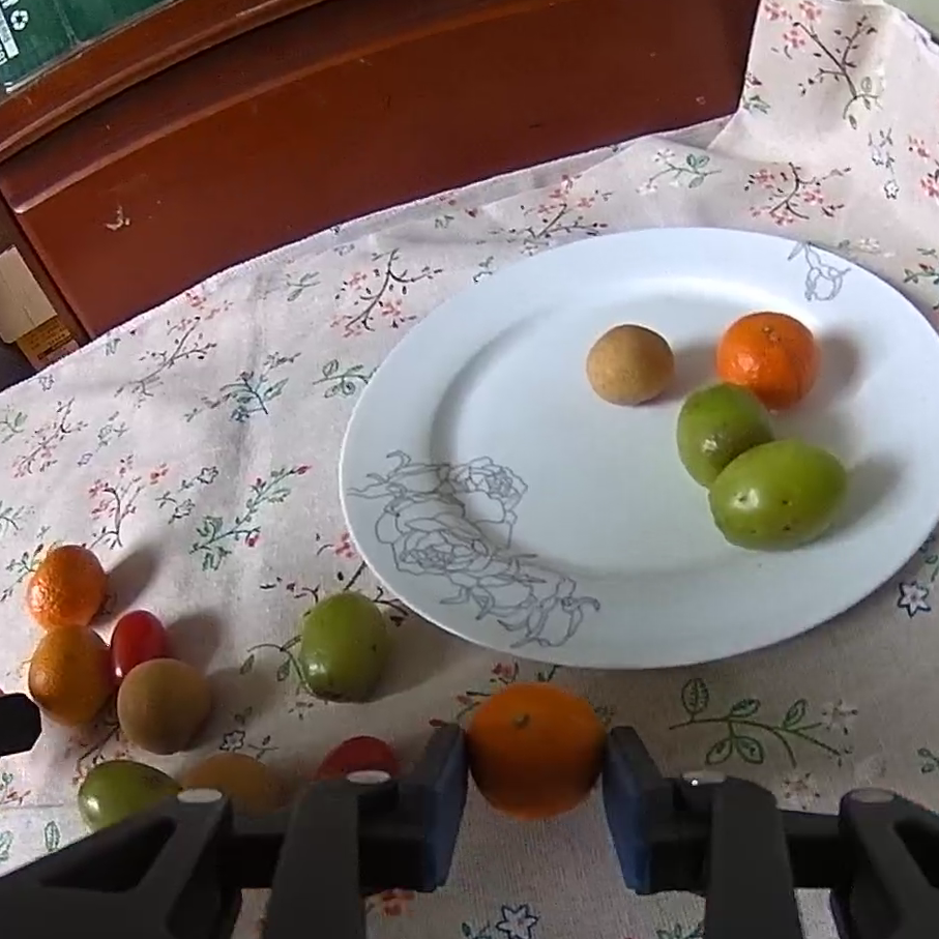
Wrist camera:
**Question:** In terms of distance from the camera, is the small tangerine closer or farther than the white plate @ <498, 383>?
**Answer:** closer

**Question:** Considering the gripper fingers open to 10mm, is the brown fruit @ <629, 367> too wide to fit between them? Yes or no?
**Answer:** yes

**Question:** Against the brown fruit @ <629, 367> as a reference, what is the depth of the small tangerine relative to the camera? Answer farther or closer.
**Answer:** closer

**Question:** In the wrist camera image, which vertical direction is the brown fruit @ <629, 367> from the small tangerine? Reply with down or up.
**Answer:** up

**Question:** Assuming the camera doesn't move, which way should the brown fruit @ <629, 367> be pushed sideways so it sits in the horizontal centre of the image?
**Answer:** left

